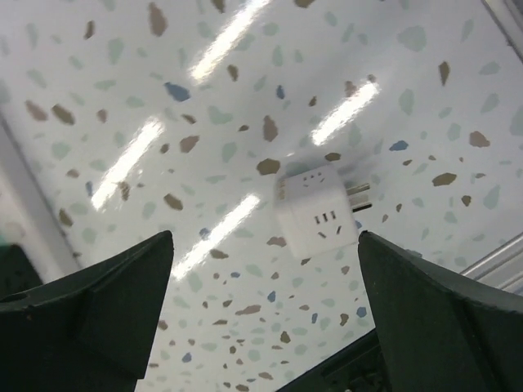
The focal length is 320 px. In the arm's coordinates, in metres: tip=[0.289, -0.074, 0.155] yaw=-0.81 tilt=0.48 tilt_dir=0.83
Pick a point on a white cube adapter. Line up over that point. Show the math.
White cube adapter: pixel (317, 214)
Where the gripper would land: (272, 156)
Error right in the image ≈ 0.037 m
Error up in the image ≈ -0.031 m
Image right, in the arm's axes = (cos(yaw), sin(yaw)) = (cos(-0.81), sin(-0.81)) = (0.689, -0.724)
Image up, in the arm's axes = (-sin(yaw), cos(yaw)) = (0.724, 0.689)
Move = error right * image right + error up * image up = 0.037 * (0.689, -0.724) + (-0.031) * (0.724, 0.689) = (0.003, -0.048) m
Target = tip + move = (0.289, -0.074) + (0.003, -0.048) = (0.292, -0.122) m
Distance to move = sqrt(0.003^2 + (-0.048)^2) = 0.048 m
Lined up to begin with (within 0.02 m)? 0.048 >= 0.02, so no
